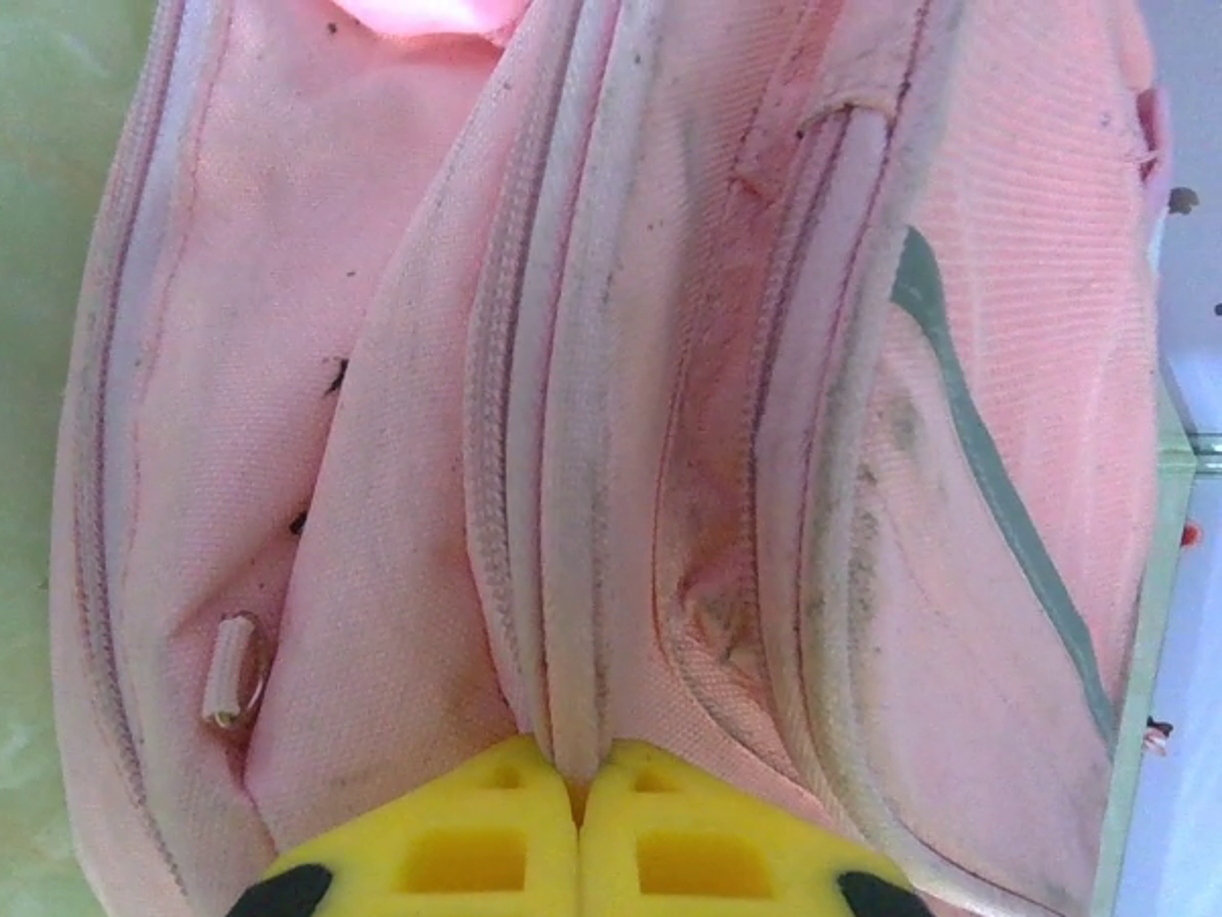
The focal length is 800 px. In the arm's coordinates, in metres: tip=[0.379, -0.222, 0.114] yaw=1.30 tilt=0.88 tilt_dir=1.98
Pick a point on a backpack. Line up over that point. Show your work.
Backpack: at (582, 375)
Going straight down, the gripper lands at: (526, 717)
Error right in the image ≈ -0.010 m, after correcting for the viewing angle (in raw pixels, the point is right of the landing spot)
Error up in the image ≈ 0.042 m
Image right, in the arm's axes = (cos(yaw), sin(yaw)) = (cos(1.30), sin(1.30)) = (0.267, 0.964)
Image up, in the arm's axes = (-sin(yaw), cos(yaw)) = (-0.964, 0.267)
Move = error right × image right + error up × image up = -0.010 × (0.267, 0.964) + 0.042 × (-0.964, 0.267) = (-0.043, 0.002) m
Goal = tip + move = (0.379, -0.222) + (-0.043, 0.002) = (0.336, -0.220) m
Distance to move = √((-0.043)² + 0.002²) = 0.043 m
Lined up already (within 0.02 m)? 0.043 ≥ 0.02, so no
